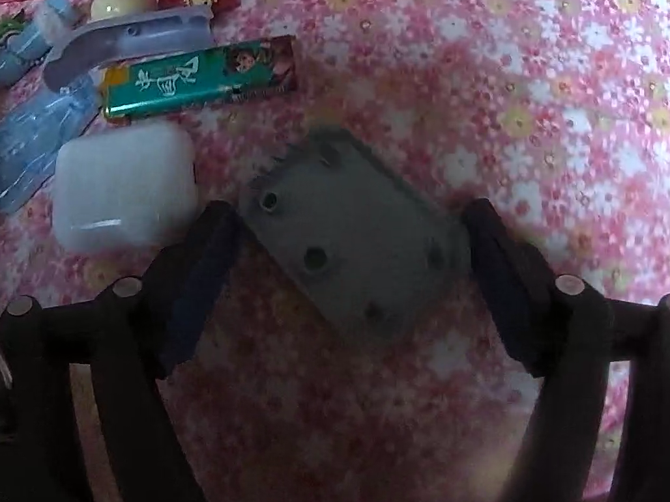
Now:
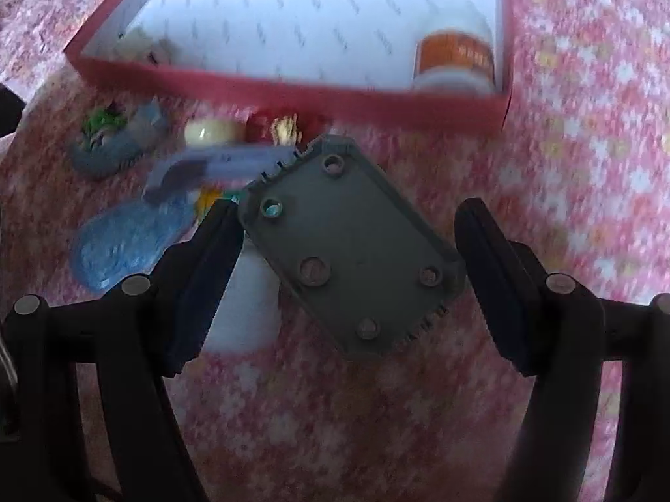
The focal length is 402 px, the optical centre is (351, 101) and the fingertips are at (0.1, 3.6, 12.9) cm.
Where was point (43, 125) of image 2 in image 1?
out of view
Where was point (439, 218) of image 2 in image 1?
[377, 75]
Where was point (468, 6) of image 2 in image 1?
out of view
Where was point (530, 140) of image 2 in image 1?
out of view
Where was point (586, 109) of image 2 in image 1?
out of view
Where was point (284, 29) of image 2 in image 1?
out of view
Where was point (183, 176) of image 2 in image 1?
[87, 56]
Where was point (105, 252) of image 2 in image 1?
[4, 158]
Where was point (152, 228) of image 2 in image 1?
[53, 116]
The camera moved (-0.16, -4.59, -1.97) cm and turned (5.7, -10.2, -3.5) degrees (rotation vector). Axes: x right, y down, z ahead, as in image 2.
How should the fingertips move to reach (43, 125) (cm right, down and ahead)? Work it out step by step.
In image 1: out of view, so can't triangulate
Depth by eye ≈ 23.4 cm
Right of the camera ≈ -23.0 cm
Down from the camera ≈ 1.8 cm
Offset = (right, down, depth) − fingertips = (-23.0, 1.8, 23.4) − (0.1, 3.6, 12.9) = (-23.1, -1.8, 10.5) cm
Between the fingers? no
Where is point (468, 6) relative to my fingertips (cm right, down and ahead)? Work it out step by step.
In image 1: out of view, so can't triangulate
Depth by eye ≈ 24.6 cm
Right of the camera ≈ 7.5 cm
Down from the camera ≈ -6.1 cm
Offset = (right, down, depth) − fingertips = (7.5, -6.1, 24.6) − (0.1, 3.6, 12.9) = (7.4, -9.7, 11.7) cm
Between the fingers? no
